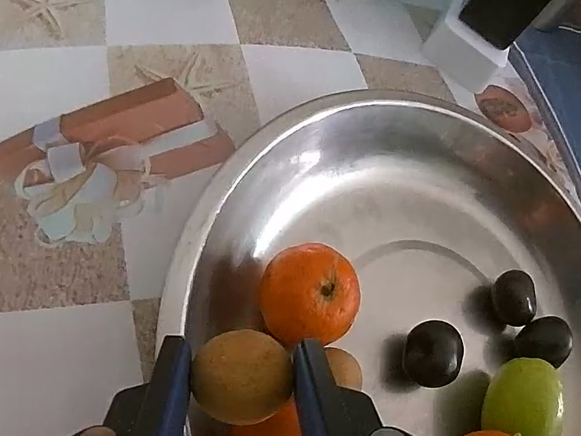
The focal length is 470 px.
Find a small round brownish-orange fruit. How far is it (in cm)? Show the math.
Position in the image: (243, 369)
Edges: (241, 329), (241, 424)
Size in pixels = 424 - 329 = 95 px
Real size ≈ 2.4 cm
Distance = focal length × real size / size in pixels = 470 × 2.4 / 95 = 11.9 cm
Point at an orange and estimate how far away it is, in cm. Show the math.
Position in the image: (306, 290)
Edges: (259, 296), (360, 291)
Size in pixels = √((360 - 259)² + (296 - 291)²) = 101 px
Real size ≈ 3.5 cm
Distance = focal length × real size / size in pixels = 470 × 3.5 / 101 = 16.3 cm
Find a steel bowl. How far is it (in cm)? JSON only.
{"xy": [413, 186], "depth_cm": 21.2}
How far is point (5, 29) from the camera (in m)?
0.196
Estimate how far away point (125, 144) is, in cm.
18.8
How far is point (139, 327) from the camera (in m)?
0.161
